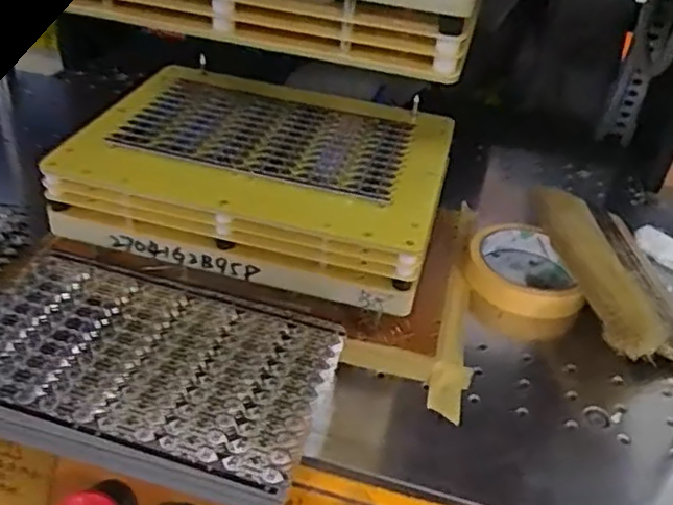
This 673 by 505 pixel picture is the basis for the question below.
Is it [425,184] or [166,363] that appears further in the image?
[425,184]

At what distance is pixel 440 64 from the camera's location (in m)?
0.326

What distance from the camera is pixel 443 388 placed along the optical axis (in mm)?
434

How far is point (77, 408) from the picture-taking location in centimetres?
33.6

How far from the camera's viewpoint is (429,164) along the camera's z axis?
46.9 centimetres

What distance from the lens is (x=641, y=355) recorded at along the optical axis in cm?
42.6

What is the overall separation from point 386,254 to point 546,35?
550mm

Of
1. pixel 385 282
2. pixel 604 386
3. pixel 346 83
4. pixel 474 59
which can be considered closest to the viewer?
pixel 385 282

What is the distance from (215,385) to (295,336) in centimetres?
5.8

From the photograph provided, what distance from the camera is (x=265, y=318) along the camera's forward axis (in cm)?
40.3

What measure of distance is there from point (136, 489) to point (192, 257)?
0.142 m

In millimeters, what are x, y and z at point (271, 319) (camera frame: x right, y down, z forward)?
(-38, 40, 402)

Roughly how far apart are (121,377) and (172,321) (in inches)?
1.94

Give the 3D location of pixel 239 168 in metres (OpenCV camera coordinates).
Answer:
(-0.063, -0.054, 0.442)

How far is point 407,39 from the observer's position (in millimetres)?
328

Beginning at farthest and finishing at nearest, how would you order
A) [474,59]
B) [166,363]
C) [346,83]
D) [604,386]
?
[474,59] > [346,83] > [604,386] > [166,363]

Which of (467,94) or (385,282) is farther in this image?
(467,94)

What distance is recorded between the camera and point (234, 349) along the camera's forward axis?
0.380m

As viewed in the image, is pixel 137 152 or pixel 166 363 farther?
pixel 137 152

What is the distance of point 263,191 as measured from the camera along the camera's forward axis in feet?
1.398

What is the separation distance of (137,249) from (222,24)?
0.553 feet

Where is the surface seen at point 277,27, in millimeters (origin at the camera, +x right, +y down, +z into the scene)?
(-29, -111, 337)

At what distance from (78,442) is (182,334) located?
0.078m
